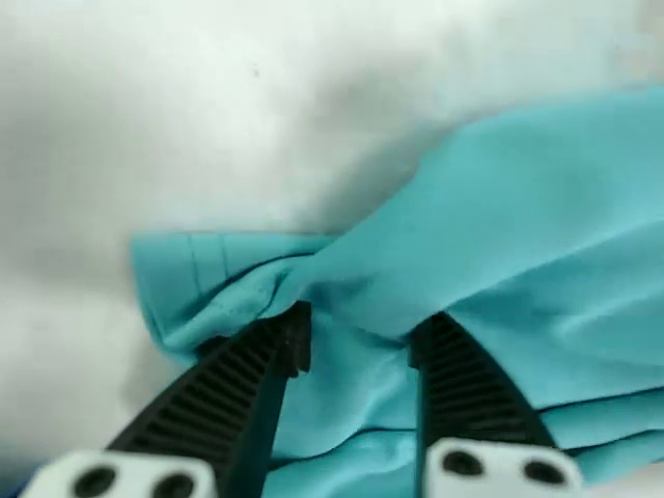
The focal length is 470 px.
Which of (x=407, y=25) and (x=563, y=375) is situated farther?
(x=563, y=375)

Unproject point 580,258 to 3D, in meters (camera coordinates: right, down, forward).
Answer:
(0.060, 0.002, 0.113)

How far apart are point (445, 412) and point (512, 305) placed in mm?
47

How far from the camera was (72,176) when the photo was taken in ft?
0.309

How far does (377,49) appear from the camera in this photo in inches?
3.28

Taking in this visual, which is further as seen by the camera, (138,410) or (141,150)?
(138,410)

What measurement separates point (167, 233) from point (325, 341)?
5.1 centimetres

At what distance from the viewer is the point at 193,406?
8.9cm

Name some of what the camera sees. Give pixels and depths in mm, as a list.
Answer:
- teal shirt [498, 228]: 100 mm

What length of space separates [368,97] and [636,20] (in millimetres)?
49

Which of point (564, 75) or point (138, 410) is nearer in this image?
point (564, 75)

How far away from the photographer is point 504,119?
0.301 ft

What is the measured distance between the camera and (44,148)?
0.295 feet

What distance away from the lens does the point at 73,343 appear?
0.125 metres

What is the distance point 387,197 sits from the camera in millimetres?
103

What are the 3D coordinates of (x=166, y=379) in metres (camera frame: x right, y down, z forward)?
(-0.048, 0.038, 0.138)

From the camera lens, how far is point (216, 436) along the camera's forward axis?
0.275ft
